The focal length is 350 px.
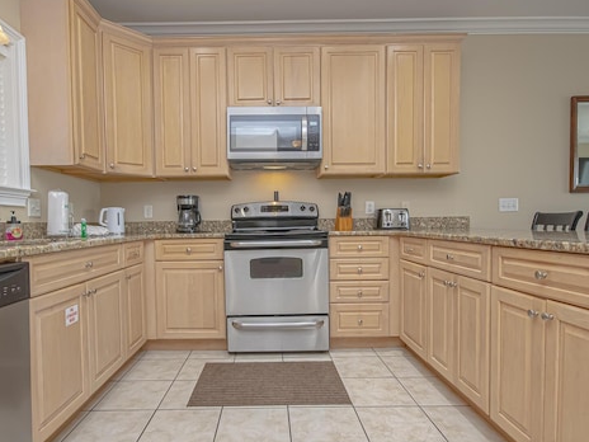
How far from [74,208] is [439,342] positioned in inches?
108

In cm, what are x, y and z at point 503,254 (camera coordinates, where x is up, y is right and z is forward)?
(-15, 89, 158)

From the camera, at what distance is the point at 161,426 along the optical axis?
163 cm

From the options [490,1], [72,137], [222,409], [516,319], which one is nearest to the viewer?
[516,319]

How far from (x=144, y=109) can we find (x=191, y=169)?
597 millimetres

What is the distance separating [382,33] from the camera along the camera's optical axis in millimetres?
3049

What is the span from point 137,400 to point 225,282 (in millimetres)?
990

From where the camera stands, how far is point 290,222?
308 centimetres

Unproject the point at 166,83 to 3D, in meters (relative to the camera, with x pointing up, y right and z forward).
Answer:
(1.12, -1.05, 2.82)

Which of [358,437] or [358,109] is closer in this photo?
[358,437]

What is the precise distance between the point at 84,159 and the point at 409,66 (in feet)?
8.46

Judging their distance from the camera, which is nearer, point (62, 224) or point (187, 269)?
point (62, 224)

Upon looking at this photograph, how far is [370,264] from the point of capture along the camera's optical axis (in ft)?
9.06

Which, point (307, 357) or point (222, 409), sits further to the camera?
point (307, 357)

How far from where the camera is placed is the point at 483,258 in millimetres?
1719

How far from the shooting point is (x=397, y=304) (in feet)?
9.07

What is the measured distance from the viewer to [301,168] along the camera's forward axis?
318cm

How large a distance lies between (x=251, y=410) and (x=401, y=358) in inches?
49.4

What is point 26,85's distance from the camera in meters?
2.05

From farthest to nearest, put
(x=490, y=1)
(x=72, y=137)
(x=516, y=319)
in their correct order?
(x=490, y=1), (x=72, y=137), (x=516, y=319)

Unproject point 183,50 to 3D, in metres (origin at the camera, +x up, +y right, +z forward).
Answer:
(1.39, -0.92, 2.83)

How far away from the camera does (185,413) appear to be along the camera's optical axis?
176cm

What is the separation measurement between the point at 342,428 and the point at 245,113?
2.30m
